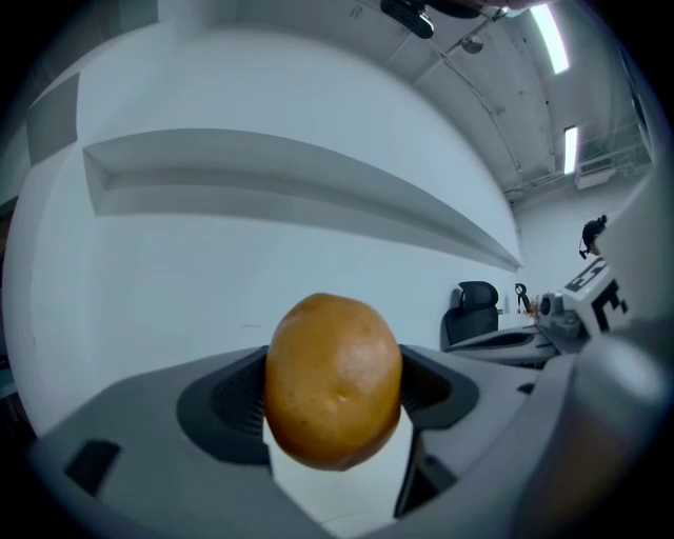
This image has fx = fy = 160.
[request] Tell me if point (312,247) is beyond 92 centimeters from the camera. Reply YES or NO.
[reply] NO
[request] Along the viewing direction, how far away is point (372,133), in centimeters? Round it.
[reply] 42 centimeters
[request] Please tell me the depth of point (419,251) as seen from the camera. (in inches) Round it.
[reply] 26 inches
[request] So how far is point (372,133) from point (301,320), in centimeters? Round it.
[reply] 61 centimeters
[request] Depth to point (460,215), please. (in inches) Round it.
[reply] 25 inches
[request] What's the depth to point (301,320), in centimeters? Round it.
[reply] 7 centimeters
